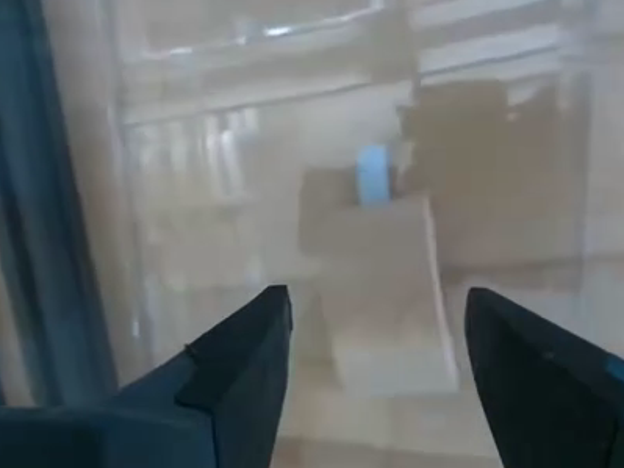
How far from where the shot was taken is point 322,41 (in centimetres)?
15.0

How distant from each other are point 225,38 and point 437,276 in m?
0.098

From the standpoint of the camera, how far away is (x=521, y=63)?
5.41 inches

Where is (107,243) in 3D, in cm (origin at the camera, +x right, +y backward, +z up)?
(-7.3, -18.2, -0.3)

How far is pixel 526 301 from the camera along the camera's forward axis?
150mm

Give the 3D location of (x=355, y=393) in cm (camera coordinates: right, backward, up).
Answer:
(1.5, -17.0, -5.4)

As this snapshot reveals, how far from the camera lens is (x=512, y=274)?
15.0 cm

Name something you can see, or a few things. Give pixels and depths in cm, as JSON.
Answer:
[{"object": "tan block", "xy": [390, 290], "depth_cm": 15.9}]

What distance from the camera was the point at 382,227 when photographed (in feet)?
0.512

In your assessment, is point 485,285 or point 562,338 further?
point 485,285

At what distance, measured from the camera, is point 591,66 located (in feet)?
0.439

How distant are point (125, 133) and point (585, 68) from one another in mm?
143

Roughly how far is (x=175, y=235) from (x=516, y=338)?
125 millimetres

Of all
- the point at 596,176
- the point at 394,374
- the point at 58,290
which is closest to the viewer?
the point at 596,176

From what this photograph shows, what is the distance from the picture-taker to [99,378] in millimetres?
194

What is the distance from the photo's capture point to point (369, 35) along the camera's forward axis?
14.6cm

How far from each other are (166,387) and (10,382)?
0.177 metres

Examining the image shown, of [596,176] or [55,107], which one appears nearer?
[596,176]
